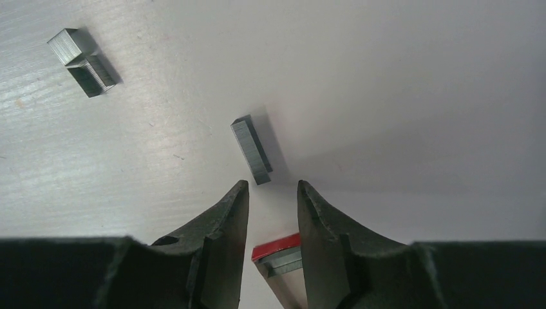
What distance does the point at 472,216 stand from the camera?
153 mm

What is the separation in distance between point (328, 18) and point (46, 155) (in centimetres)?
17.6

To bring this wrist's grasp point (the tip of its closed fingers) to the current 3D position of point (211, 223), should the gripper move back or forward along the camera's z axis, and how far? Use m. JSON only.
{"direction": "back", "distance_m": 0.060}

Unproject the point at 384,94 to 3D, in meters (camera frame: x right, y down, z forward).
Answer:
(0.052, -0.029, 0.133)

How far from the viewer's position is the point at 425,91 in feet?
0.427

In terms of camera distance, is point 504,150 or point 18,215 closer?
point 504,150

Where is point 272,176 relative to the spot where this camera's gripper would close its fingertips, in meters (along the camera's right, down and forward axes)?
(0.000, -0.005, 0.005)

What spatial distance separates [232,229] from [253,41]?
0.288ft

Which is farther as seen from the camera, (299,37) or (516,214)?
(516,214)

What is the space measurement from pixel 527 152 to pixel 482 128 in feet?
0.090

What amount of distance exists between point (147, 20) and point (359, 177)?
5.19 inches

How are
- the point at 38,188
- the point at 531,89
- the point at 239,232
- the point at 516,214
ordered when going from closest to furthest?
the point at 239,232
the point at 531,89
the point at 516,214
the point at 38,188

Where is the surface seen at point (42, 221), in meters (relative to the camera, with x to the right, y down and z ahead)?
(-0.156, 0.044, 0.183)

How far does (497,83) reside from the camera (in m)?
0.126

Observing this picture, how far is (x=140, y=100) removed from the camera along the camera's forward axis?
14.5cm

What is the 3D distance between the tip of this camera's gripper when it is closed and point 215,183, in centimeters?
3.5

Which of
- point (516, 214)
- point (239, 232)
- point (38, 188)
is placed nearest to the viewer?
point (239, 232)

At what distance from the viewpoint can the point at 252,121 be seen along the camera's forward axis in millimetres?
144

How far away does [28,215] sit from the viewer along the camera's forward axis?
18.2cm

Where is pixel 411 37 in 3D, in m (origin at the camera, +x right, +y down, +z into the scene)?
(0.060, -0.052, 0.122)

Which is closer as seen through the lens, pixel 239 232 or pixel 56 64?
pixel 239 232

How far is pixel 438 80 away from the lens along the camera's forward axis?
128 millimetres

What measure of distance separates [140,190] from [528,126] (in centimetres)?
20.9

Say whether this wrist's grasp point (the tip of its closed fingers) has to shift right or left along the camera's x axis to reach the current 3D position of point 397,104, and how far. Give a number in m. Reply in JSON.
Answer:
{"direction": "right", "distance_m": 0.061}

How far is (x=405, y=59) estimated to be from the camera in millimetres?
126

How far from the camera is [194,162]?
15.6cm

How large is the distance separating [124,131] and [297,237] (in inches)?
4.57
